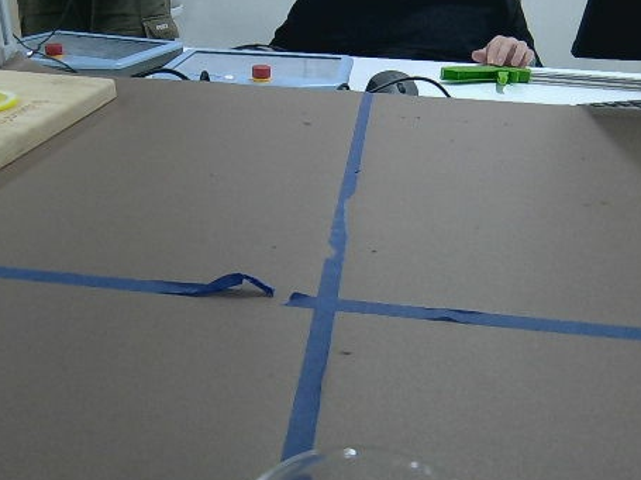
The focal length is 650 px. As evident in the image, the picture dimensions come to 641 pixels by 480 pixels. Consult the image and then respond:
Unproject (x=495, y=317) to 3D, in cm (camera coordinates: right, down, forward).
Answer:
(8.2, 3.7, 30.8)

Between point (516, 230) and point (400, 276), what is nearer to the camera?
point (400, 276)

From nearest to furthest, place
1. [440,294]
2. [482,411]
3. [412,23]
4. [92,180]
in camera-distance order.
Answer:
[482,411] < [440,294] < [92,180] < [412,23]

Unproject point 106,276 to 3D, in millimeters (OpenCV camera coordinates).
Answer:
(-107, 18, 323)

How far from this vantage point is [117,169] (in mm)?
450

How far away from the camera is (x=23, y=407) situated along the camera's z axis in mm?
237

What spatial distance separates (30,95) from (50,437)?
0.395 metres

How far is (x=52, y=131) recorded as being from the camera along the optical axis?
49.8 cm

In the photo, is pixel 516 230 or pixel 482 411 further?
pixel 516 230

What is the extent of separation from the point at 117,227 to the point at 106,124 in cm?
19.7

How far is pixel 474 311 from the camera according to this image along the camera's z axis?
1.018 ft

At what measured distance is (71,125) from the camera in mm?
528

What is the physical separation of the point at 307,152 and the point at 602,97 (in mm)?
787

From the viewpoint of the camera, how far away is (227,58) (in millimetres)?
1126

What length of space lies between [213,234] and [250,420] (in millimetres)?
154

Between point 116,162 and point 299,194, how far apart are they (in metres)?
0.138

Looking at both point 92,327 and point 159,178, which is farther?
point 159,178

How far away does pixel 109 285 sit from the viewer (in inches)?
12.47

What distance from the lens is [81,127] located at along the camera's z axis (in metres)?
0.527

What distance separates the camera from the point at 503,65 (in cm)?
122.1

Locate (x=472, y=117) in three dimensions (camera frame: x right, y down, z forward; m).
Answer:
(0.138, -0.111, 0.601)

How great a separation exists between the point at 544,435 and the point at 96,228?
260 mm

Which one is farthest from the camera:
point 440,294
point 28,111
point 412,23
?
point 412,23
